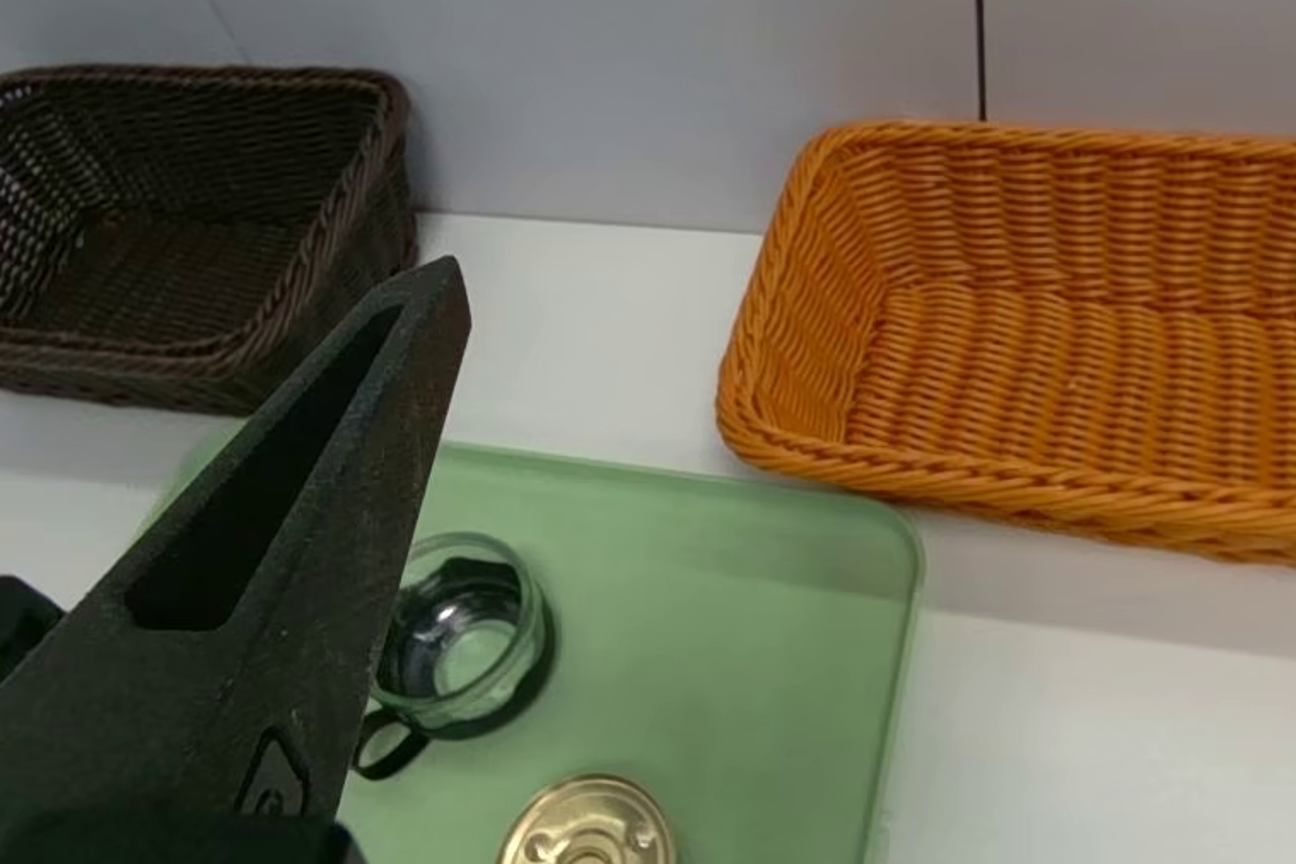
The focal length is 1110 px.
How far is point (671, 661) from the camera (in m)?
0.47
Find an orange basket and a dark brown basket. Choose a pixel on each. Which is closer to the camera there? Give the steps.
Orange basket: at (1020, 347), depth ≈ 53.8 cm
Dark brown basket: at (139, 224), depth ≈ 69.7 cm
Comparison: 53.8 < 69.7
Closer to the camera: orange basket
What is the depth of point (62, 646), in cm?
7.0
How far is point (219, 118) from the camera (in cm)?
62.7
